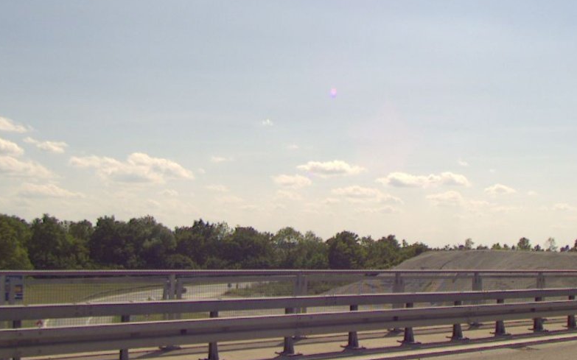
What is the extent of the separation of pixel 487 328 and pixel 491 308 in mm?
1416

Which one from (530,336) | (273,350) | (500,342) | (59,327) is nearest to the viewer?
(59,327)

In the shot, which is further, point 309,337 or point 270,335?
point 309,337

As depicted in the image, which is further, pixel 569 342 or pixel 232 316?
pixel 569 342

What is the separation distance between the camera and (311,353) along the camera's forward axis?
34.8 feet

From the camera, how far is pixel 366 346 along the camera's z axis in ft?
37.4

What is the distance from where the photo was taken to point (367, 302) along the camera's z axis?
1152cm

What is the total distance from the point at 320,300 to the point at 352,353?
911mm

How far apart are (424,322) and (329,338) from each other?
159cm

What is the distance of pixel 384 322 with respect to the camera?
1141 cm

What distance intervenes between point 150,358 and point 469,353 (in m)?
5.25

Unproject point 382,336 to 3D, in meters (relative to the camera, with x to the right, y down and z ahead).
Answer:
(1.65, 2.63, 12.65)

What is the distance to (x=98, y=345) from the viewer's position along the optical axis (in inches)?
329

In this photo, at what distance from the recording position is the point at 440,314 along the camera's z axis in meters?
12.4

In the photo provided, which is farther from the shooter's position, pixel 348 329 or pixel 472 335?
pixel 472 335

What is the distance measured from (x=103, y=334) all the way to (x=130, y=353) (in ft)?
5.03

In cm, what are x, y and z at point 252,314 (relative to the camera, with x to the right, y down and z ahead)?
(-57, 204, 1138)

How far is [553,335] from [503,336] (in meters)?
1.24

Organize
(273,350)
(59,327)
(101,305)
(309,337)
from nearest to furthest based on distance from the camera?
(59,327)
(101,305)
(273,350)
(309,337)

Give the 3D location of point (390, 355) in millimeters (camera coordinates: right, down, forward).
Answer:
(1541, 2550, 10898)

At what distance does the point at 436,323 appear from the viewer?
12.2 meters

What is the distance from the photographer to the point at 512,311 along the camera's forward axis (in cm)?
1365

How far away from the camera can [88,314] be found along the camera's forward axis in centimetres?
854
